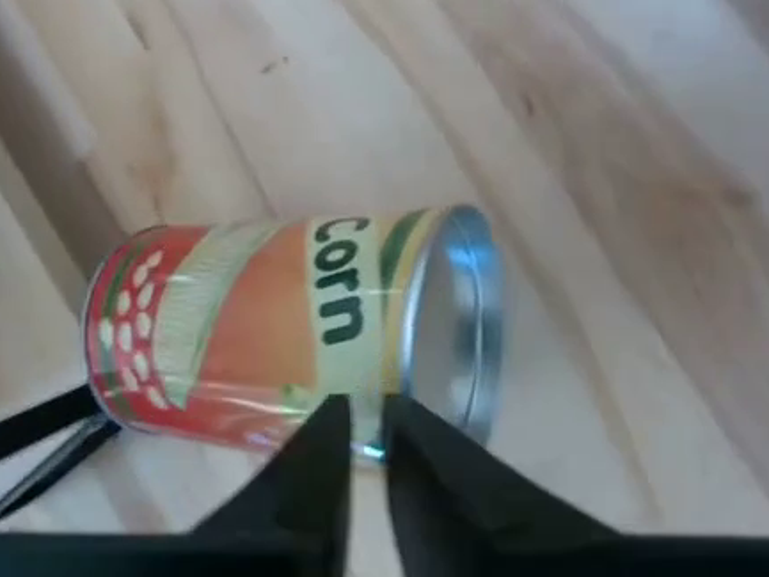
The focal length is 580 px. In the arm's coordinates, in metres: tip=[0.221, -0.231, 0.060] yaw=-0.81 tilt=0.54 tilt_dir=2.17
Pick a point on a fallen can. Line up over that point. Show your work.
Fallen can: pixel (292, 334)
Where the gripper would land: (444, 358)
Offset right in the image ≈ -0.019 m
Offset up in the image ≈ 0.014 m
Image right, in the arm's axes = (cos(yaw), sin(yaw)) = (cos(-0.81), sin(-0.81)) = (0.689, -0.724)
Image up, in the arm's axes = (-sin(yaw), cos(yaw)) = (0.724, 0.689)
Move = offset right × image right + offset up × image up = -0.019 × (0.689, -0.724) + 0.014 × (0.724, 0.689) = (-0.003, 0.023) m
New position = tip + move = (0.221, -0.231) + (-0.003, 0.023) = (0.218, -0.208) m
Distance to move = √((-0.003)² + 0.023²) = 0.023 m
Lined up already (within 0.02 m)? 0.023 ≥ 0.02, so no
